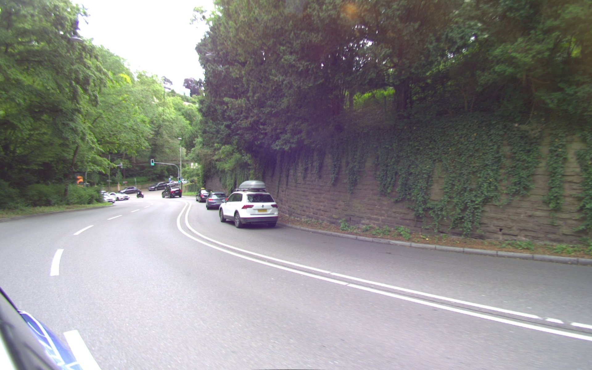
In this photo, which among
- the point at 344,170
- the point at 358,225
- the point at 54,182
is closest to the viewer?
the point at 358,225

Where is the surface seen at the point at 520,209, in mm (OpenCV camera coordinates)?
(5856, 630, 7878)

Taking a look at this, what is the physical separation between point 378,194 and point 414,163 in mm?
1649

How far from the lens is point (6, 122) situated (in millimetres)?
17507

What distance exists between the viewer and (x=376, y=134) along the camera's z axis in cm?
1105

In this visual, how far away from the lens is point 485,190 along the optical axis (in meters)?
8.31

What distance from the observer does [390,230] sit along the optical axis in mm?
10189

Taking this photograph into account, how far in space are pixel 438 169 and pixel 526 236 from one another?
2.76 metres

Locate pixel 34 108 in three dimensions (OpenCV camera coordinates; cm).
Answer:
(-1556, -445, 1868)

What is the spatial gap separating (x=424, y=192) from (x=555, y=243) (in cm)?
326

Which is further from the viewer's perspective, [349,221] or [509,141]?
[349,221]

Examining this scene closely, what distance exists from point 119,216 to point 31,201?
30.4 ft

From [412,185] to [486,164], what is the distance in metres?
2.12

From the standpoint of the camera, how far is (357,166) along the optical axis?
11.3 meters

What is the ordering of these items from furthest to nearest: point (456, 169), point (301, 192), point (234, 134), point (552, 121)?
point (234, 134) > point (301, 192) > point (456, 169) > point (552, 121)

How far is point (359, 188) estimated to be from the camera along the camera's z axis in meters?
11.5

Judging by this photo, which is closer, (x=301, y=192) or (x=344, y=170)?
(x=344, y=170)

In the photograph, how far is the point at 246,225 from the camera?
41.3 feet

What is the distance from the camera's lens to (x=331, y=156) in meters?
12.9

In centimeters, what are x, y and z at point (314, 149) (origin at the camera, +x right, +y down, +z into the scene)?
(104, -154, 1410)

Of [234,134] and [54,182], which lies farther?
[54,182]

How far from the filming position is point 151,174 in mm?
78734

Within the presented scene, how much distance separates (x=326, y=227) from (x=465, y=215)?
5149 millimetres
